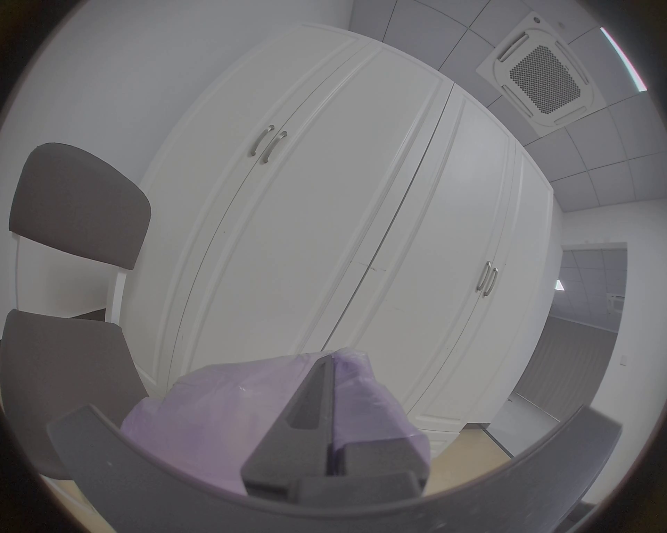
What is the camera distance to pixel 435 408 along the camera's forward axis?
19.90 inches

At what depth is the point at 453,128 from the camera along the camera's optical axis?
0.46 metres

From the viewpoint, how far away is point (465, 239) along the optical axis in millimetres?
479

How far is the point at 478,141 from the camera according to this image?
0.47m

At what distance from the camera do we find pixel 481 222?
1.584ft

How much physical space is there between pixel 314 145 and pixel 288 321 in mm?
475

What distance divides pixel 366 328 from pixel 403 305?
0.12m

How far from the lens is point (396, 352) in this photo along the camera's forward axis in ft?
1.56

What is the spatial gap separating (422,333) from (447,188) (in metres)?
0.45

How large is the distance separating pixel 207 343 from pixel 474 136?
1142mm

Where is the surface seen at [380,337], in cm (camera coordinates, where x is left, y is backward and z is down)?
(-13.1, -46.9, 19.2)

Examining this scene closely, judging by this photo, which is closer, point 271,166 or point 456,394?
point 271,166

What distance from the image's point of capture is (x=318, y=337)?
45.4 centimetres

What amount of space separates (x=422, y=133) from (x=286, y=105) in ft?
1.40

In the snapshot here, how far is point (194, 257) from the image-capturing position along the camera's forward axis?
41.7 centimetres

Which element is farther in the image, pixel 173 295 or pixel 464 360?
pixel 464 360

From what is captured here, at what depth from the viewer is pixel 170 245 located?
40.8cm

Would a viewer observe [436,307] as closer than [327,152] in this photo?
No

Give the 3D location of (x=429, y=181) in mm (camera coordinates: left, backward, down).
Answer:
(-284, -461, -252)

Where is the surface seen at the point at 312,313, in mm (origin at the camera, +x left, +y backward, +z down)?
(52, -450, 118)

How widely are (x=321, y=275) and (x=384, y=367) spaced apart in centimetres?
33.0
